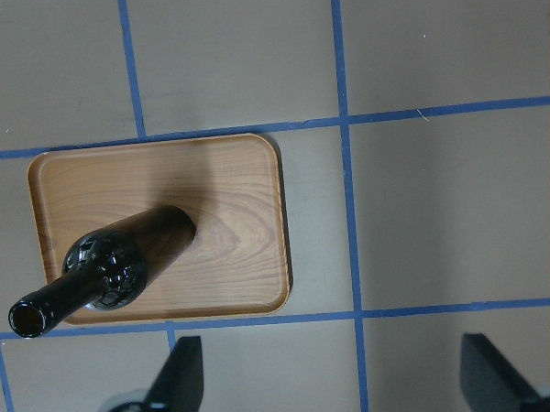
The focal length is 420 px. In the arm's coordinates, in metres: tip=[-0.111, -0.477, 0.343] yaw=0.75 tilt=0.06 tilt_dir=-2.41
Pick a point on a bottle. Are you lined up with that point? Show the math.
Bottle: at (111, 265)
Going straight down, the gripper lands at: (325, 208)
Error right in the picture ≈ -0.179 m
Error up in the picture ≈ -0.020 m
Picture right, in the arm's axes = (cos(yaw), sin(yaw)) = (cos(0.75), sin(0.75)) = (0.732, 0.682)
Picture up, in the arm's axes = (-sin(yaw), cos(yaw)) = (-0.682, 0.732)
Move = error right * picture right + error up * picture up = -0.179 * (0.732, 0.682) + (-0.020) * (-0.682, 0.732) = (-0.117, -0.137) m
New position = tip + move = (-0.111, -0.477) + (-0.117, -0.137) = (-0.228, -0.614) m
Length of the move = sqrt((-0.117)^2 + (-0.137)^2) = 0.180 m
Lined up (within 0.02 m)? 0.180 >= 0.02, so no
